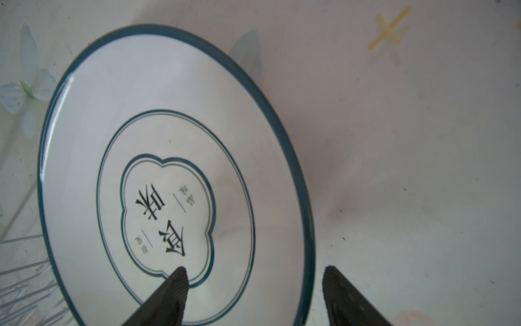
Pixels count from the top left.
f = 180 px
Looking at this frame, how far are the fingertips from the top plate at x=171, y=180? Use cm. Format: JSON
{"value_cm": 7.5}
